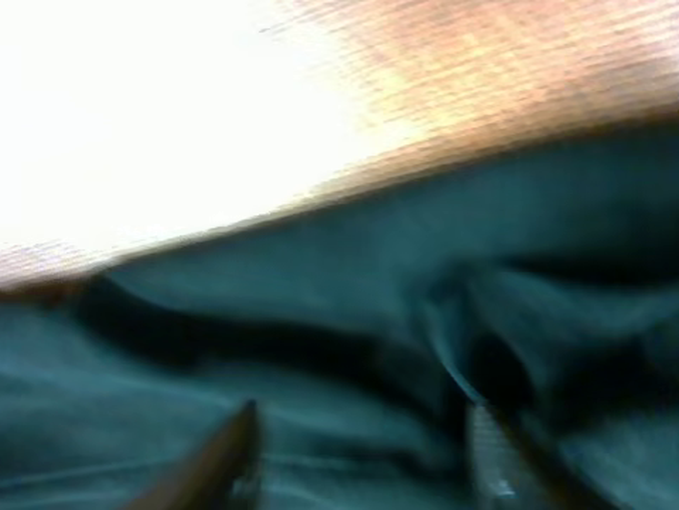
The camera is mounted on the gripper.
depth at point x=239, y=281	5.8 inches.
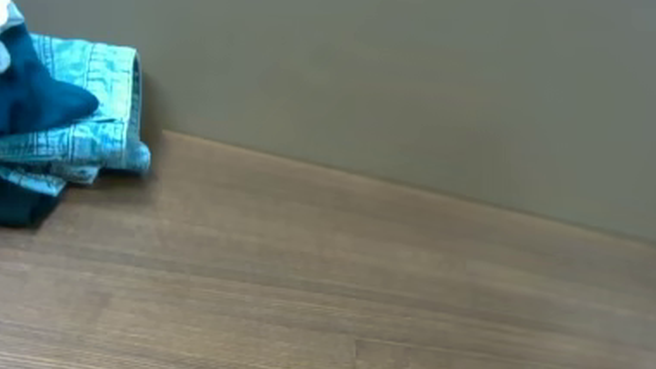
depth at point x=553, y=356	16.6 inches.
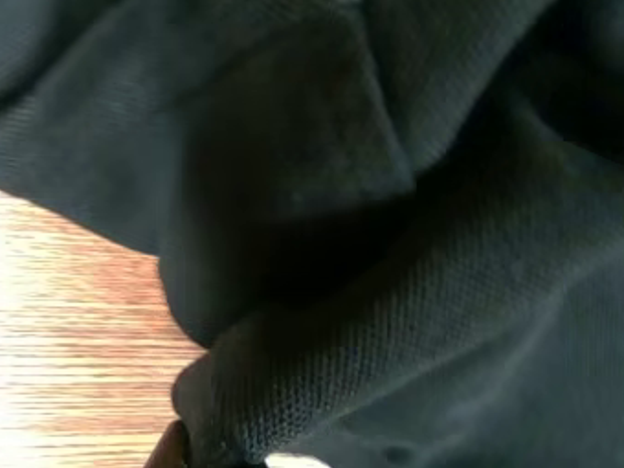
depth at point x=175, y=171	4.3 inches.
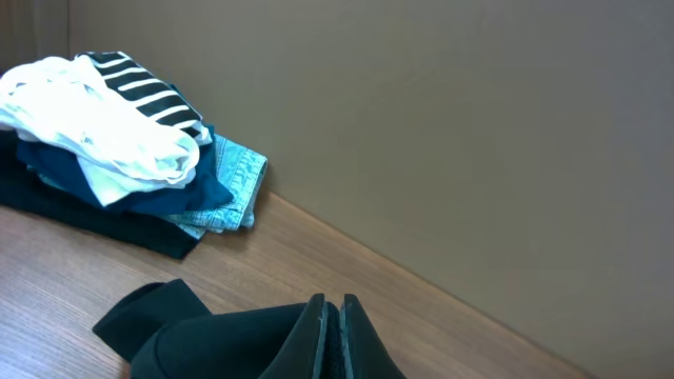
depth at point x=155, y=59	23.1 inches.
